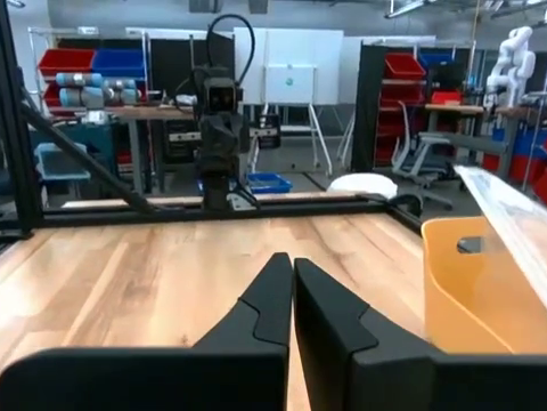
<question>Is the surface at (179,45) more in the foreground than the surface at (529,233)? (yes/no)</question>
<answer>no</answer>
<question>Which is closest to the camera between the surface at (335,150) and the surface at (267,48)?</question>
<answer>the surface at (267,48)</answer>
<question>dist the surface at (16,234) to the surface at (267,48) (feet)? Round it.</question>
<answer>roughly 13 ft</answer>
